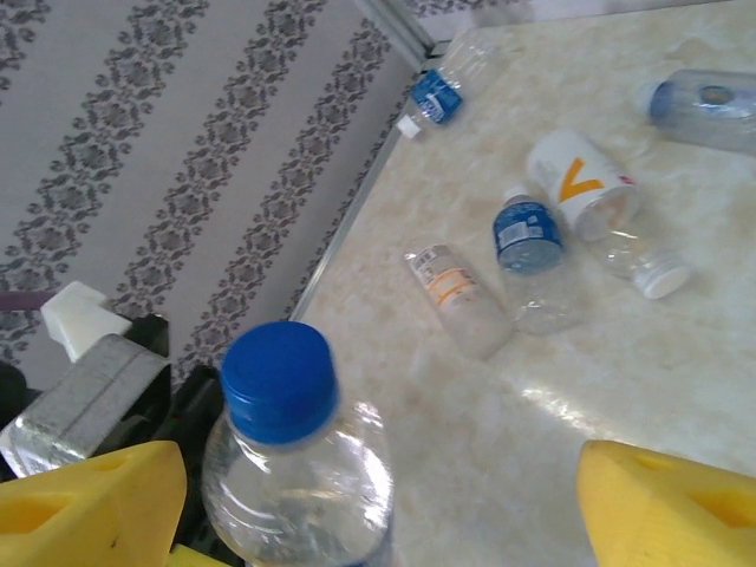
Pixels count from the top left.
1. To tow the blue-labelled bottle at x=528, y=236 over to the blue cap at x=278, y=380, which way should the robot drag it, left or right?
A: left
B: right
A
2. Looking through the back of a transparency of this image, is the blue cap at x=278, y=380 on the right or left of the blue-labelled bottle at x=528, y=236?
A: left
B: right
B
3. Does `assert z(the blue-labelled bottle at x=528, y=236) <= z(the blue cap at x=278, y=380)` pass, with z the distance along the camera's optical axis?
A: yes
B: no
B
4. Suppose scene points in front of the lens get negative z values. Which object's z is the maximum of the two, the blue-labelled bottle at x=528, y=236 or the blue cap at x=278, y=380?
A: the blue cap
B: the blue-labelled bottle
A
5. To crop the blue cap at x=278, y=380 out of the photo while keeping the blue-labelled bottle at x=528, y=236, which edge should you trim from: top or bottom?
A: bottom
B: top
A
